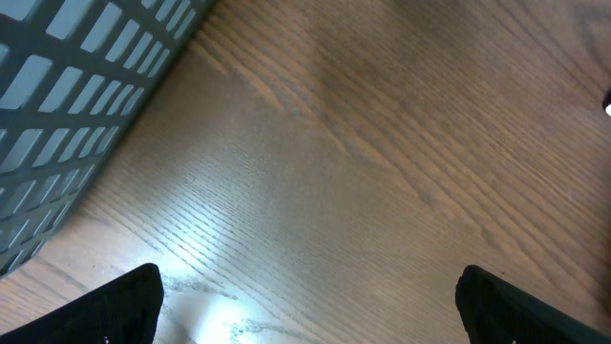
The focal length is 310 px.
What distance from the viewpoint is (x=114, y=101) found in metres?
0.209

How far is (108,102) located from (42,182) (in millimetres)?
62

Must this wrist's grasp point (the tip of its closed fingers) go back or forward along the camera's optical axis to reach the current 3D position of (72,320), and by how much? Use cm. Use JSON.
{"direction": "back", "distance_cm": 3.3}

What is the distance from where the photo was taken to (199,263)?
30.5cm

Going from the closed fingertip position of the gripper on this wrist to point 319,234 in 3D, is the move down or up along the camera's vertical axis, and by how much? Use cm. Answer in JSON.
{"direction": "down", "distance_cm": 2.8}

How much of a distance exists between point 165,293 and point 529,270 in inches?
15.17

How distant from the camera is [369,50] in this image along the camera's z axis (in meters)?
0.299

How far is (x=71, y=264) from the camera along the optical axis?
296 millimetres

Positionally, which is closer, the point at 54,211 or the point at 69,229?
the point at 54,211

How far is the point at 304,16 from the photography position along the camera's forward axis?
0.292 m

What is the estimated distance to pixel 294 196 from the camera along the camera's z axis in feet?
1.006

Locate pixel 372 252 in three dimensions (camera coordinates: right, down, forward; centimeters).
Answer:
(6.7, 8.2, 31.9)

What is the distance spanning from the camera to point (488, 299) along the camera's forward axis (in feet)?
0.259

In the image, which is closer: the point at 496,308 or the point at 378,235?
the point at 496,308

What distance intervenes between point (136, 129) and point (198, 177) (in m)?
0.072

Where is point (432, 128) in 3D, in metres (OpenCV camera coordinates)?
(0.127, -0.045, 0.312)

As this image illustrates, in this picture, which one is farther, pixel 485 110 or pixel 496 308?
pixel 485 110

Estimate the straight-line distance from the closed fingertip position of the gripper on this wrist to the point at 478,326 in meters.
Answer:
0.050

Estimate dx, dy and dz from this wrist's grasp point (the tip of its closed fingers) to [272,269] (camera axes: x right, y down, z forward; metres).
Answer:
(-0.034, 0.064, 0.217)

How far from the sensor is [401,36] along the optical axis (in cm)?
30.1

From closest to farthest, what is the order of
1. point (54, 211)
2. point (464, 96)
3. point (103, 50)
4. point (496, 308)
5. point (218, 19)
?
point (496, 308) → point (103, 50) → point (54, 211) → point (218, 19) → point (464, 96)

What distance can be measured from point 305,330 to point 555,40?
0.393m

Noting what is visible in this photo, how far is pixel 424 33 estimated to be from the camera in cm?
30.2

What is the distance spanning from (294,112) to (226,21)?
0.104 m

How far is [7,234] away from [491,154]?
0.403 m

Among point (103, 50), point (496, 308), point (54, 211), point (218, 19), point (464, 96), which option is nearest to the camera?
point (496, 308)

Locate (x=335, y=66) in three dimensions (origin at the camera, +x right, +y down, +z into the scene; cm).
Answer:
(2.7, -10.2, 29.8)
